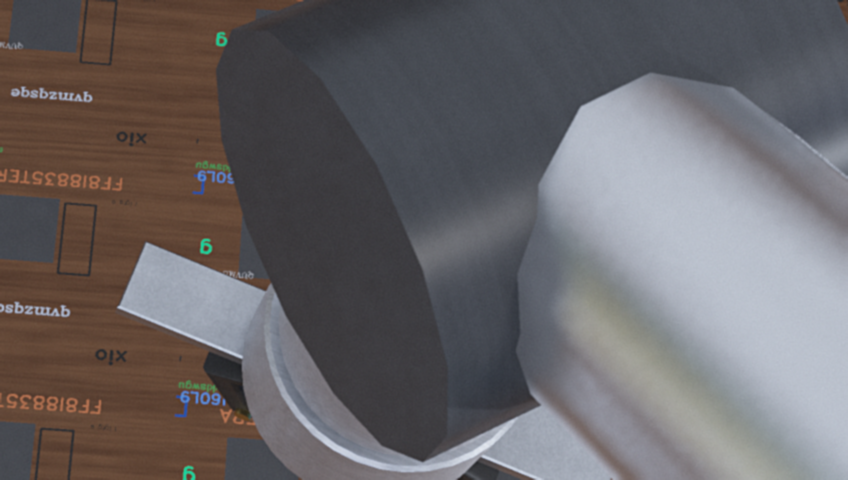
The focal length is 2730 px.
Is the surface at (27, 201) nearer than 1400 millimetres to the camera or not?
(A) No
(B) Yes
A
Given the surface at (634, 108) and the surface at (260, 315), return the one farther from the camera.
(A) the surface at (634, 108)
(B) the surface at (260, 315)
B
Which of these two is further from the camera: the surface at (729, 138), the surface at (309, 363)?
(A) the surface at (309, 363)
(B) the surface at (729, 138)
A
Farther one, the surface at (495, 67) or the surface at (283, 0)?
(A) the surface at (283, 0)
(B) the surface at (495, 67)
A
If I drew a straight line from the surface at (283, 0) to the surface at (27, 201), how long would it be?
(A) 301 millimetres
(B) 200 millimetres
A
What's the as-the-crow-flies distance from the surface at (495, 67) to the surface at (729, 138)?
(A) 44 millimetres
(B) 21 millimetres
A
